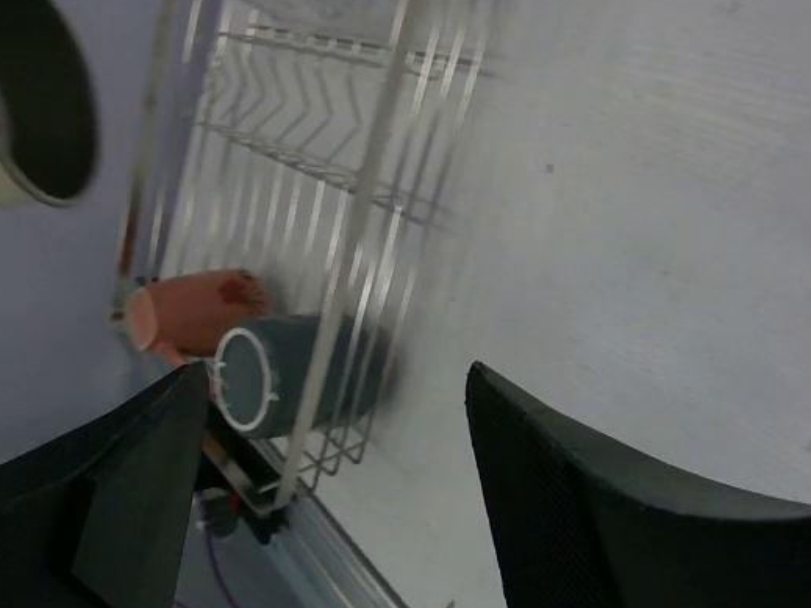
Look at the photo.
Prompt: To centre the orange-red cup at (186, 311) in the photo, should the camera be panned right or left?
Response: left

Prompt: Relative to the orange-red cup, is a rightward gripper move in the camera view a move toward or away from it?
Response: away from

